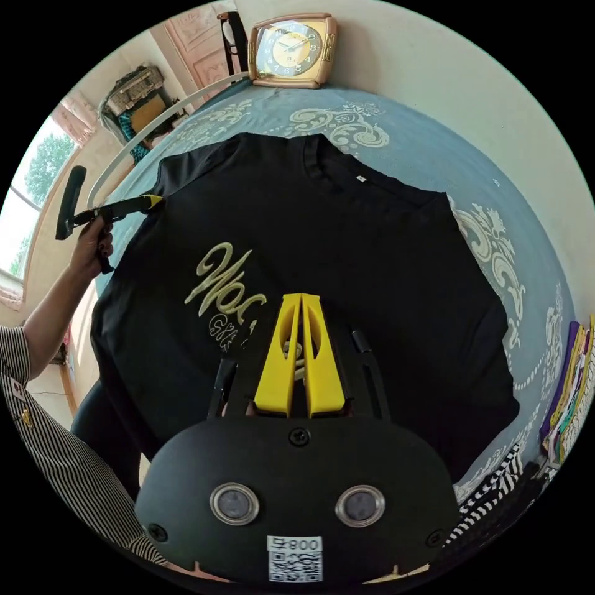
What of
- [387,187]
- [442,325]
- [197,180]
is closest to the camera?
[442,325]

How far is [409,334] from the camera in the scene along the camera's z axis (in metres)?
0.181

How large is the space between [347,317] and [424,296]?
107 mm

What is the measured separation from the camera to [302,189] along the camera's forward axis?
0.251 meters

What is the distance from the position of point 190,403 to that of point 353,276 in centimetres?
27.5

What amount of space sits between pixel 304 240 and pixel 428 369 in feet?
0.756

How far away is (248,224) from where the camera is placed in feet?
0.811

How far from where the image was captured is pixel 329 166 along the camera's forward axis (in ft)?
0.842

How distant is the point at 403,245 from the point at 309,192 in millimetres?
162

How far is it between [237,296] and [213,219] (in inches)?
5.91

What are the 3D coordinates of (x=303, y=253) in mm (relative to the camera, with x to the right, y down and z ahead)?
(8, -57, 223)

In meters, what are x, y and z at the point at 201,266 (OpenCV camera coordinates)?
(-0.144, -0.048, 0.239)

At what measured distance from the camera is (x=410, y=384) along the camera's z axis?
16.6cm

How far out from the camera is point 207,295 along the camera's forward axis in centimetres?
22.5

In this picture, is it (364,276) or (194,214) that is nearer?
(364,276)

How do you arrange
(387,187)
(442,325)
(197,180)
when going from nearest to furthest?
(442,325)
(387,187)
(197,180)

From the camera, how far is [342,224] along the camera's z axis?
0.743ft

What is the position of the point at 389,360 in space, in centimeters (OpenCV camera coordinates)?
(10.7, 7.2, 17.8)

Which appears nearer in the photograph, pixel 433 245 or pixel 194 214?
pixel 433 245

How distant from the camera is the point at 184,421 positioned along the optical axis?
0.580 ft

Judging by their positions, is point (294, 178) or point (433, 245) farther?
point (294, 178)

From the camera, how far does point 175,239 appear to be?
0.862ft

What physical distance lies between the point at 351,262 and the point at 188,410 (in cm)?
29.9
